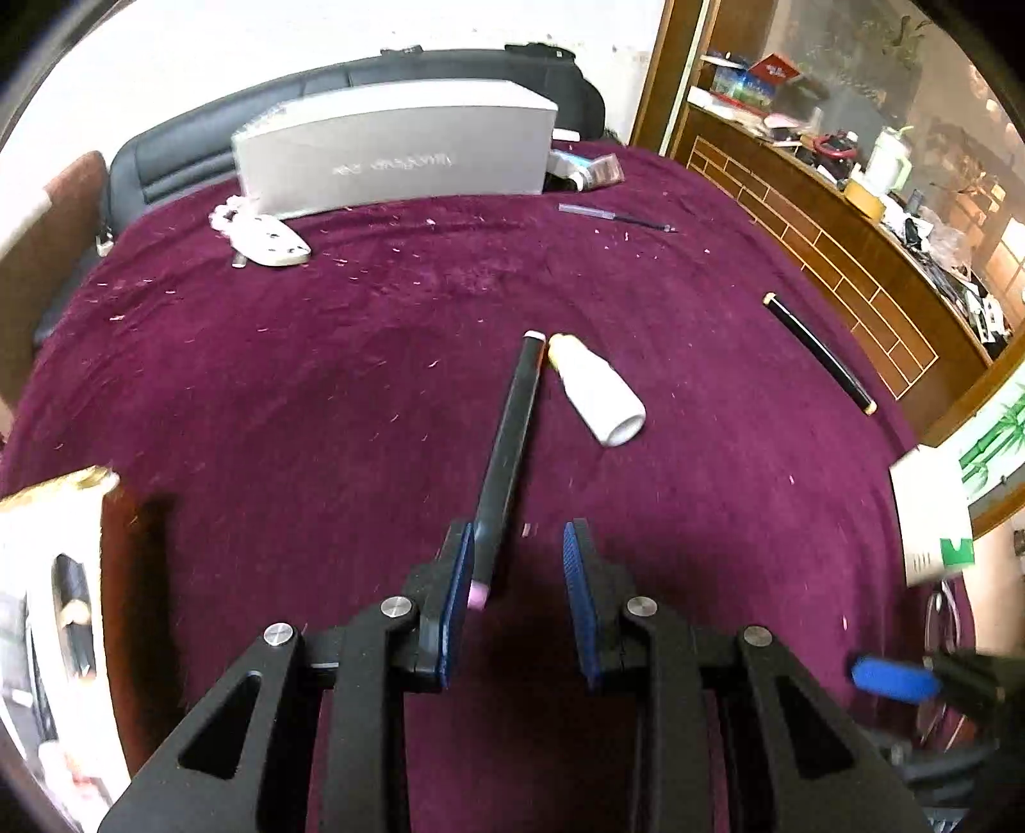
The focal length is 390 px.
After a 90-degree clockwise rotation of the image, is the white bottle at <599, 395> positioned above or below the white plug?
below

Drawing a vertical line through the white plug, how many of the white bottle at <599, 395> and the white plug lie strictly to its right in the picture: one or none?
one

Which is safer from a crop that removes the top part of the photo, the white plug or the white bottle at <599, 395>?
the white bottle

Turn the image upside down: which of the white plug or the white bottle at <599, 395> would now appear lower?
the white plug

